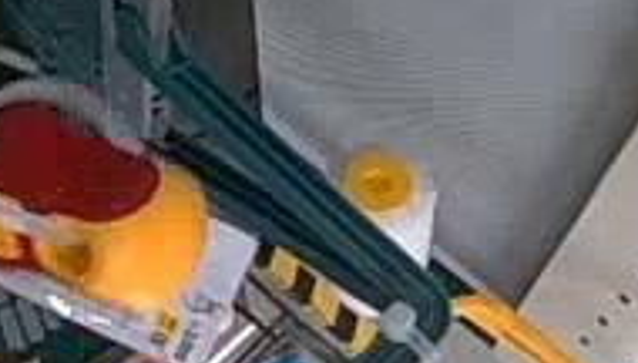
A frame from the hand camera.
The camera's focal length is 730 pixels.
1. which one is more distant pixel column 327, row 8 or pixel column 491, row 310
Probably pixel column 327, row 8.
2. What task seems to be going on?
Possibly handling items, but it's unclear
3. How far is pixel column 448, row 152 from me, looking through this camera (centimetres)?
Depth: 44 centimetres.
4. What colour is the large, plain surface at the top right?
Grey
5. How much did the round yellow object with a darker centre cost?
Can't tell from the photo
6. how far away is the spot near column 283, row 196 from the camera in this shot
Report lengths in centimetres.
About 20 centimetres from the camera.
